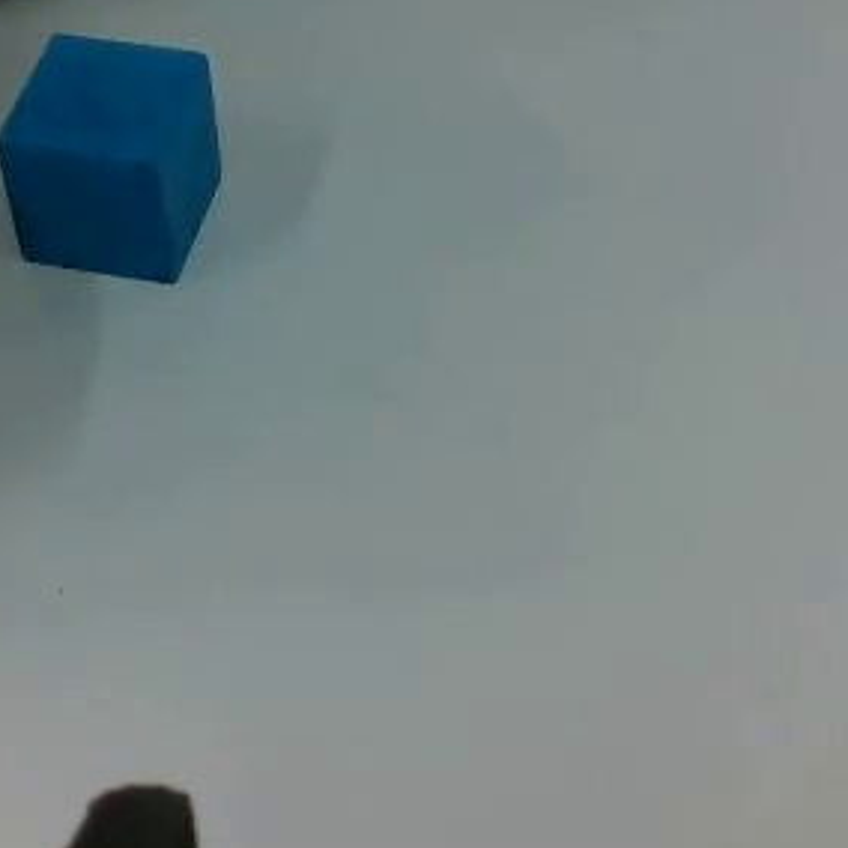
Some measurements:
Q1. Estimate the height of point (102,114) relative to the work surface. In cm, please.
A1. roughly 4.9 centimetres

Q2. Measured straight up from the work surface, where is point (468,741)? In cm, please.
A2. roughly 0.0 centimetres

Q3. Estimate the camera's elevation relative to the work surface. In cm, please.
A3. roughly 38.6 centimetres

